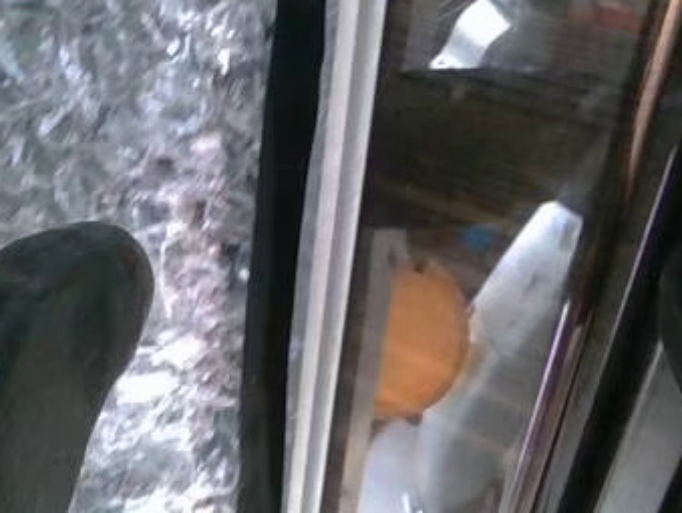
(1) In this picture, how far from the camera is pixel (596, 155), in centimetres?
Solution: Relative to the camera, pixel (596, 155) sits at a depth of 10.9 cm.
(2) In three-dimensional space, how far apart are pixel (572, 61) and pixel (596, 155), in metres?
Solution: A string stretched from pixel (572, 61) to pixel (596, 155) would measure 0.013 m.
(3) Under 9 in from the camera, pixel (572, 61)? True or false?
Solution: True
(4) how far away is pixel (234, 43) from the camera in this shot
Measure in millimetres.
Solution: In this image, the depth of pixel (234, 43) is roughly 113 mm.
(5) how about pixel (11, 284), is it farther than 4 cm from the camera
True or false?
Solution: True
